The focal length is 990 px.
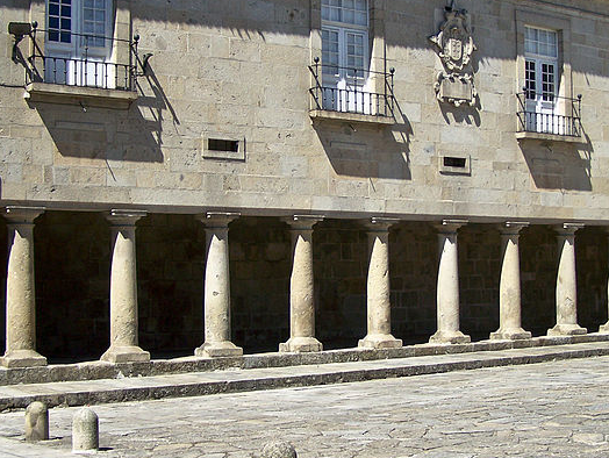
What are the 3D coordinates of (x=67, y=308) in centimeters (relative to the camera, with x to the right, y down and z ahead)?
(-450, 152, 1916)

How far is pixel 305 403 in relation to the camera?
13458 millimetres

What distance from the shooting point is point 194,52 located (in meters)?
16.6

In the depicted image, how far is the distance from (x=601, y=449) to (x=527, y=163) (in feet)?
40.2

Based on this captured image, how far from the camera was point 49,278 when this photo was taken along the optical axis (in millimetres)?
19041

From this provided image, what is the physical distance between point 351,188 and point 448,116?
9.17 ft

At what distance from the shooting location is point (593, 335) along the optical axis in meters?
21.5

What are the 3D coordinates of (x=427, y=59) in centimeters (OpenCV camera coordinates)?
(240, -331, 1932)

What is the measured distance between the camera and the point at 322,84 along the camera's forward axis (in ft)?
59.3

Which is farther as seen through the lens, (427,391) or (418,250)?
(418,250)

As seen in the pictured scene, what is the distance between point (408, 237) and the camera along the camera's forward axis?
2323cm

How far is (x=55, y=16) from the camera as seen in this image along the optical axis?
620 inches

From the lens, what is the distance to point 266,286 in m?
21.2

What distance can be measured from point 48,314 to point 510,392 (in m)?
9.19

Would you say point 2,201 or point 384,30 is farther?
point 384,30

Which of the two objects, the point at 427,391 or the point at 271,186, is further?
the point at 271,186

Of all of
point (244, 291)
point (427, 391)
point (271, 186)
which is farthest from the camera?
point (244, 291)

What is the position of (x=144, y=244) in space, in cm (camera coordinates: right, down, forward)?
(-321, 31, 2015)

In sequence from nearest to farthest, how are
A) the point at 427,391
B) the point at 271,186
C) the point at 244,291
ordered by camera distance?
the point at 427,391 < the point at 271,186 < the point at 244,291

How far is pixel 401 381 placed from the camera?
16219mm

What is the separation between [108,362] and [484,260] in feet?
38.5

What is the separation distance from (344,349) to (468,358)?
7.65ft

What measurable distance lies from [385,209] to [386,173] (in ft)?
2.23
